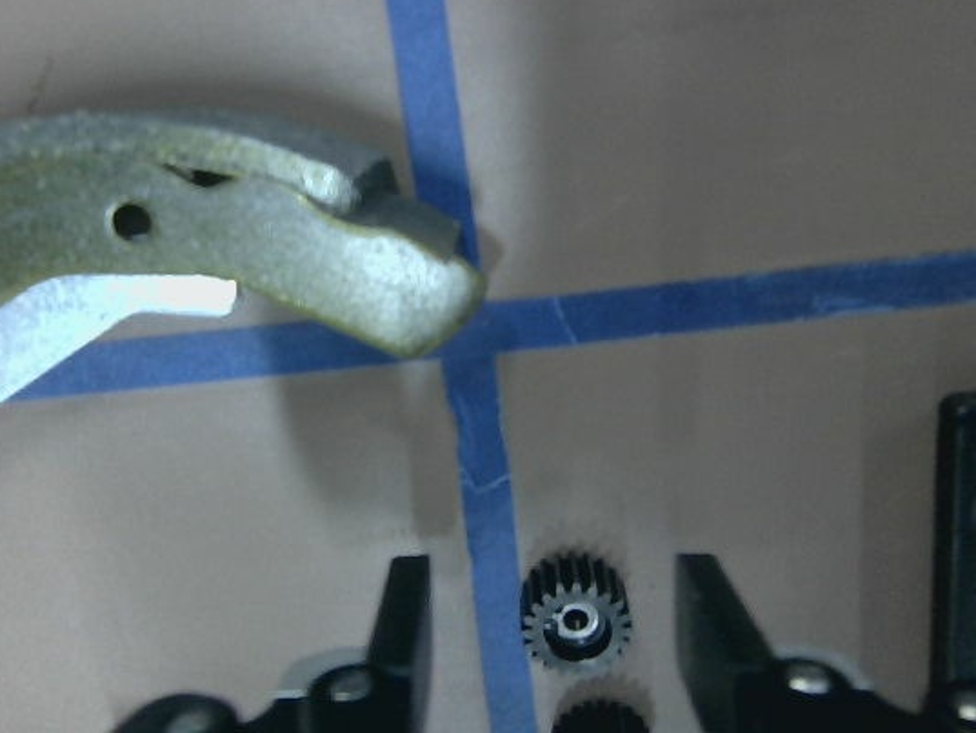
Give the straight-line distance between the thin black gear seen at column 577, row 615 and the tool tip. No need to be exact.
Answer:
around 0.01 meters
